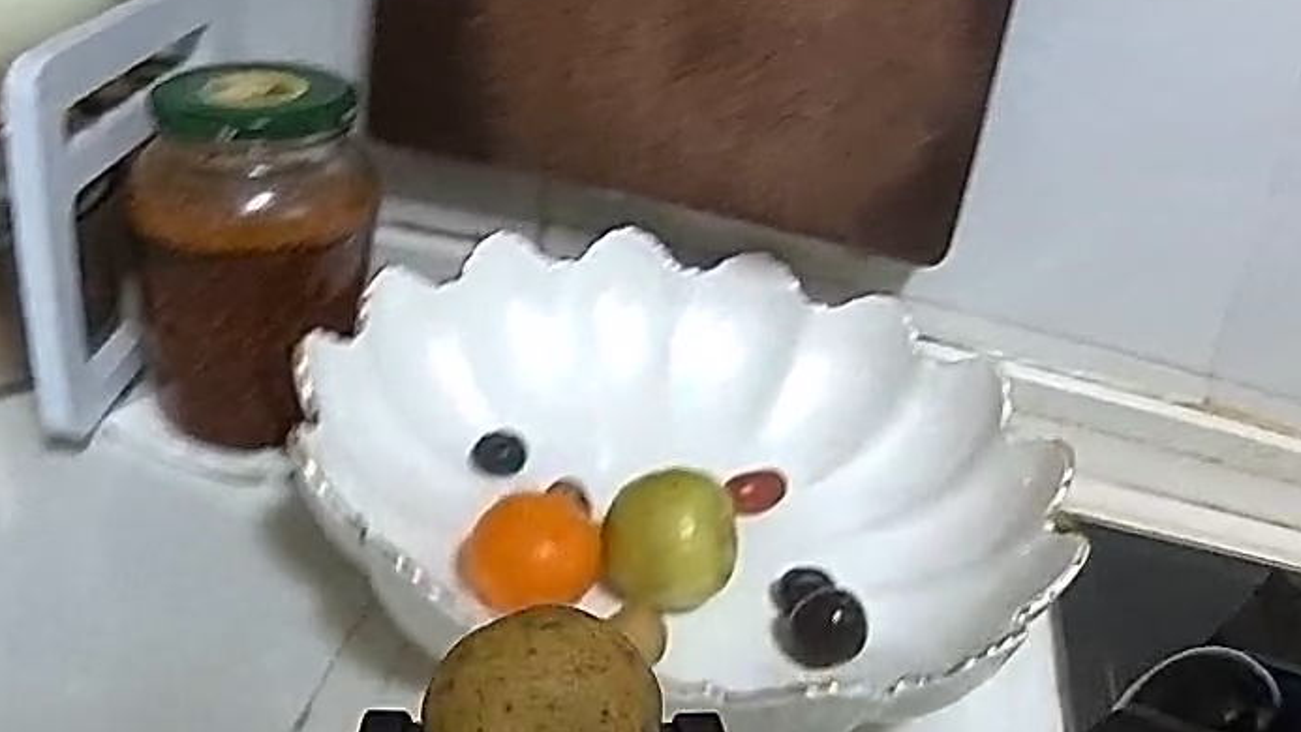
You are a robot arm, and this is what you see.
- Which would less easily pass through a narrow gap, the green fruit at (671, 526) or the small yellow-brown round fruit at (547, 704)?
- The green fruit.
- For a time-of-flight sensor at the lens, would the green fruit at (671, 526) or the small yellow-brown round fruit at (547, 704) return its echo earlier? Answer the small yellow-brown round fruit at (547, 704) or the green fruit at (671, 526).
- The small yellow-brown round fruit.
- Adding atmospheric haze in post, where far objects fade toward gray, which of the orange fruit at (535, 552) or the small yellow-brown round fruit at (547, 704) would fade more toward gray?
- The orange fruit.
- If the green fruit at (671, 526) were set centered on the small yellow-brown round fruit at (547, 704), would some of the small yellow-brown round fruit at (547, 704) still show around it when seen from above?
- No.
